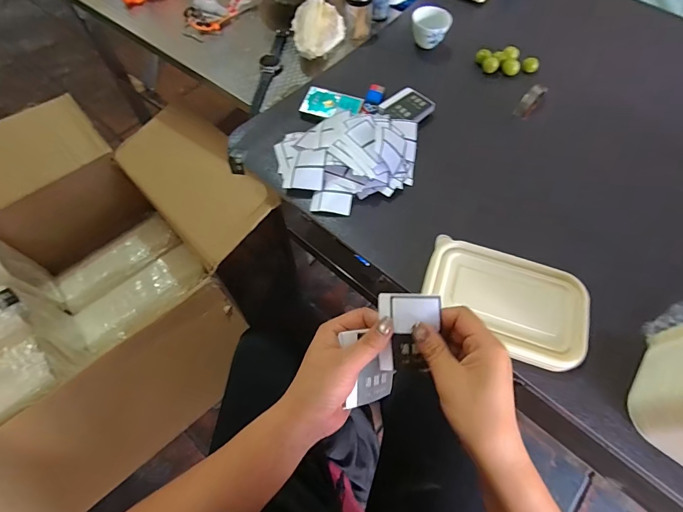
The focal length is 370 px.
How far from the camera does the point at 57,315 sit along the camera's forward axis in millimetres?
841

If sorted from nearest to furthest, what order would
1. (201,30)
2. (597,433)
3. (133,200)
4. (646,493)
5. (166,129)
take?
(597,433)
(646,493)
(201,30)
(166,129)
(133,200)

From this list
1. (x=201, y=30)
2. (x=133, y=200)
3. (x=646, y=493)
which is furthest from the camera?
(x=133, y=200)

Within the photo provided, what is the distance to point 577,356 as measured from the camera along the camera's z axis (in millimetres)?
407

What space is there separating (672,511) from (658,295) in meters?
0.309

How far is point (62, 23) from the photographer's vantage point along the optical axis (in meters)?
1.400

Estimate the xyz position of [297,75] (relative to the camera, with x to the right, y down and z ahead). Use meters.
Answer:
(-0.073, -0.299, 0.616)

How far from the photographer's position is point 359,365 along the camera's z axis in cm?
31.1

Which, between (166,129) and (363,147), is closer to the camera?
(363,147)

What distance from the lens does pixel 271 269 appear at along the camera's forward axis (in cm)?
106.6

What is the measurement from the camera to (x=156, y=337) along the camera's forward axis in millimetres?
653

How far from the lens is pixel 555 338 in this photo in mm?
415

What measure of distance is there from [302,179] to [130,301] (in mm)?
605

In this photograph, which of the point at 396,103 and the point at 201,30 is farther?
the point at 201,30

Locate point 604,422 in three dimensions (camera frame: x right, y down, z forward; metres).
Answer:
(0.277, 0.175, 0.393)

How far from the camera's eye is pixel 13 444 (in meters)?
0.566

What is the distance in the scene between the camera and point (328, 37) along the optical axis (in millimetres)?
610

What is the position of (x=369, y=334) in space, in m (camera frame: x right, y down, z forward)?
(0.024, 0.067, 0.317)

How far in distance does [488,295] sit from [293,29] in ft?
1.667

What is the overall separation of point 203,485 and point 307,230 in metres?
0.431

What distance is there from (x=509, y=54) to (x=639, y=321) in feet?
1.438

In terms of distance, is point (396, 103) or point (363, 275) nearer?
point (396, 103)

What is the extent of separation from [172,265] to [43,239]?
259mm
